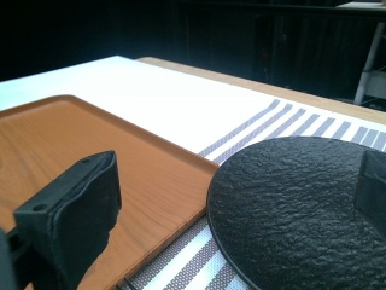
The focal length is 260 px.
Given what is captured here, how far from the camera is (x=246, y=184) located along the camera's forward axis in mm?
244

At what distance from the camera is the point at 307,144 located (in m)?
0.284

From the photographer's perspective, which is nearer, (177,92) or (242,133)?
(242,133)

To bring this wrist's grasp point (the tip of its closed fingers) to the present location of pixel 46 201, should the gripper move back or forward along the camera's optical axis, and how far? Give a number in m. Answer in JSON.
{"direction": "back", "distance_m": 0.046}

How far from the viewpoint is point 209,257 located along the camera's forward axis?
200 millimetres

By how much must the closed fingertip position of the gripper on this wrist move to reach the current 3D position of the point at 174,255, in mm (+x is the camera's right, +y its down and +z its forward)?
(-32, 79, 92)

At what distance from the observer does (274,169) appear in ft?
0.859

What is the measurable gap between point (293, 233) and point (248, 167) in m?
0.081

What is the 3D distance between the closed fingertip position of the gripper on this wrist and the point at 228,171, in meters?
0.144

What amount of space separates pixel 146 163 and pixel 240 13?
1210mm

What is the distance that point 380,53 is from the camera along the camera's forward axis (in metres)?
1.448

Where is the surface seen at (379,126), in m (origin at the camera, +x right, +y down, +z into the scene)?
(0.264, -0.027, 0.350)

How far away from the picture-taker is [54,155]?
1.092 feet

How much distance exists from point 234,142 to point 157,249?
0.604ft

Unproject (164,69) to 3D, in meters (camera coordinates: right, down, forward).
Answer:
(-0.066, -0.181, 0.635)

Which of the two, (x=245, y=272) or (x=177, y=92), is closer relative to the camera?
(x=245, y=272)

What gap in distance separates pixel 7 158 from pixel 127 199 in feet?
0.588

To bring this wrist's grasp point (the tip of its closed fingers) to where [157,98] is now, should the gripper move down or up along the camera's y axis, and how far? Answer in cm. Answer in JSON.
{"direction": "up", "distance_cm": 9.0}

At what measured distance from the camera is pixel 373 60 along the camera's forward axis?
1369mm

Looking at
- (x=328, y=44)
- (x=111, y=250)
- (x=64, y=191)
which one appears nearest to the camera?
(x=64, y=191)

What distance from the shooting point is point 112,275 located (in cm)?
19.1

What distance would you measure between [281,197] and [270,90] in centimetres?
32.8

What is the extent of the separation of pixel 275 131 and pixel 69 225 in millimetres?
326

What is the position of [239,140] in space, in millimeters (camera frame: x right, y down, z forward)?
(61, -6, 340)

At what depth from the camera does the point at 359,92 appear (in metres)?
1.469

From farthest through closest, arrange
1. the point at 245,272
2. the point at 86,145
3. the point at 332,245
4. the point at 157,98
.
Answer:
the point at 157,98
the point at 86,145
the point at 332,245
the point at 245,272

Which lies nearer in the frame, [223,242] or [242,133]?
[223,242]
